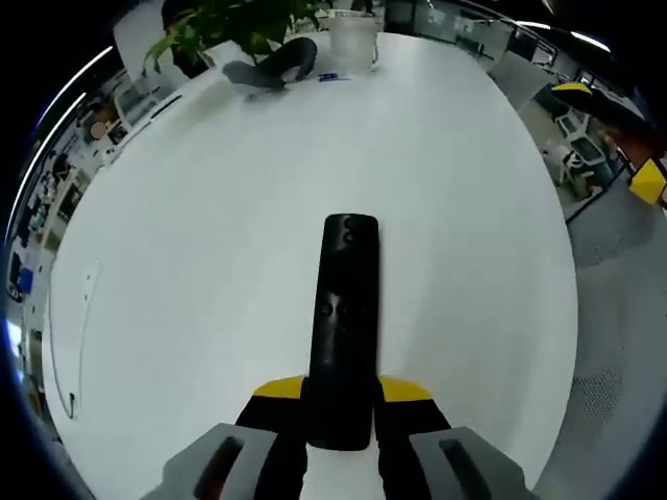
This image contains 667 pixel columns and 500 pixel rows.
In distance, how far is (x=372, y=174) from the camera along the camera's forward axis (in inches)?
7.28

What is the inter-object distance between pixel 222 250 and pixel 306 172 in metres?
0.10

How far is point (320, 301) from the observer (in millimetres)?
123

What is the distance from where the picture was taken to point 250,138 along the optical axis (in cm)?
21.8

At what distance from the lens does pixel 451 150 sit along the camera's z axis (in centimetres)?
20.0

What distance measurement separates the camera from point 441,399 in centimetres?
11.7

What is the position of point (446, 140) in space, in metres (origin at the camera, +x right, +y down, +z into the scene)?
(0.120, -0.149, 0.207)

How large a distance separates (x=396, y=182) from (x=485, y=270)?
0.11 meters

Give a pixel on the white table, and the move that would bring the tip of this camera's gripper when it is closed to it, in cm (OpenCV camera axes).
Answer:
(208, 229), offset (-12.0, -8.5, 4.7)

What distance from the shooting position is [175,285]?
0.500 feet

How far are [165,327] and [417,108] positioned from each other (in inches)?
15.15

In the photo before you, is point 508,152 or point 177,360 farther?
point 508,152

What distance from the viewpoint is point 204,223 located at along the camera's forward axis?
0.17m

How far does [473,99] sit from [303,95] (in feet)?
1.00

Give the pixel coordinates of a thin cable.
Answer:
(81, 333)

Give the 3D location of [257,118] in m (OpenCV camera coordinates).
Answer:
(-0.120, -0.207, 0.237)

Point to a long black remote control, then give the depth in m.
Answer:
[343, 323], 0.115 m

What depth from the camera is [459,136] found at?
0.21 m

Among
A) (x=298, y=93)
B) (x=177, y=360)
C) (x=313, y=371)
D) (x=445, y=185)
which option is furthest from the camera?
(x=298, y=93)

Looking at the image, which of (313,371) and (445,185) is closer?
(313,371)
